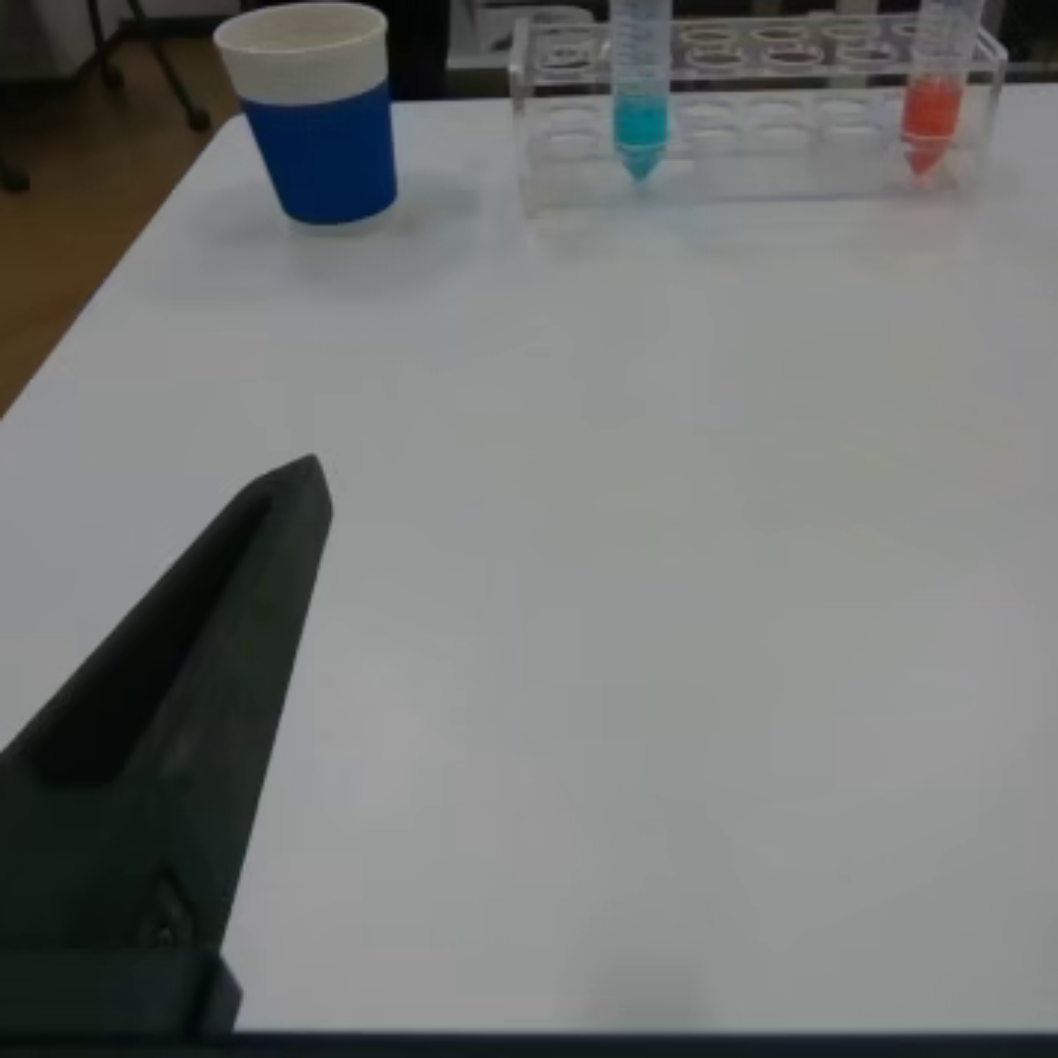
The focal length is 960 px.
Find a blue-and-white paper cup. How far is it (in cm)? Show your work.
Location: (306, 60)
Opposite edges: (246, 118), (391, 110)
Apparent size = √((391 − 246)² + (118 − 110)²) = 145 px
Actual size ≈ 6.6 cm
Depth = focal length × actual size / apparent size = 960 × 6.6 / 145 = 43.7 cm
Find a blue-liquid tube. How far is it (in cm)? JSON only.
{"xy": [635, 146], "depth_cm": 47.3}
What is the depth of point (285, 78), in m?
0.418
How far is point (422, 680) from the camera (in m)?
0.280
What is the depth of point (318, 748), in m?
0.264
